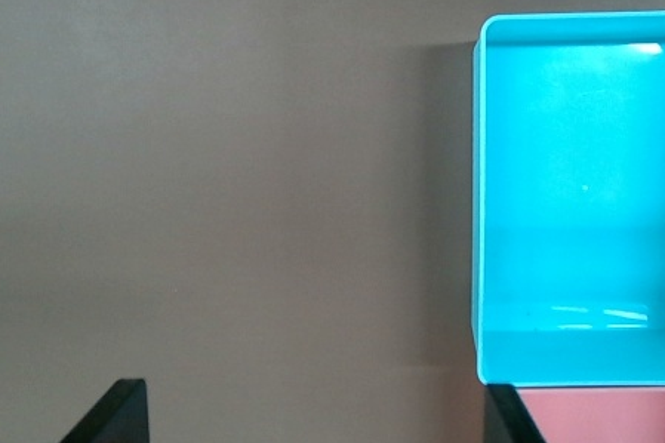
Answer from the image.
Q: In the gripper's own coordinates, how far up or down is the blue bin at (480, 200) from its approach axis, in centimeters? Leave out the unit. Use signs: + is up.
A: 1.1
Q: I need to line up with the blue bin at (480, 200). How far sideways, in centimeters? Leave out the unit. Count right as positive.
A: 11.7
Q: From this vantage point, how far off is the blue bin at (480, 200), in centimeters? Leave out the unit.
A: 48.6
